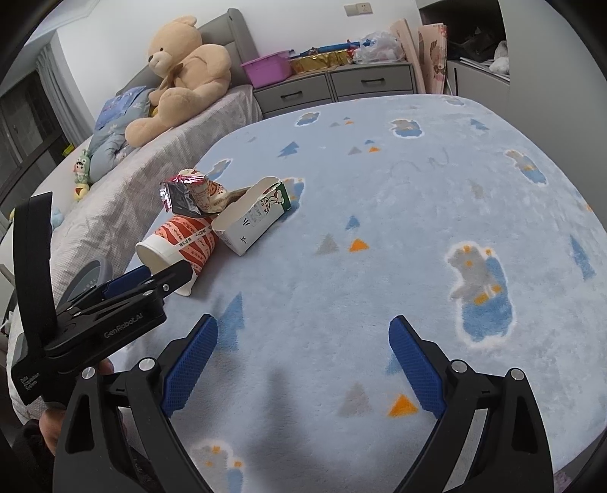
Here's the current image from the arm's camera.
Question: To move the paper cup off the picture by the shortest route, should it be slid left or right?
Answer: left

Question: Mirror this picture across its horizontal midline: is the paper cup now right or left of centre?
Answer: left

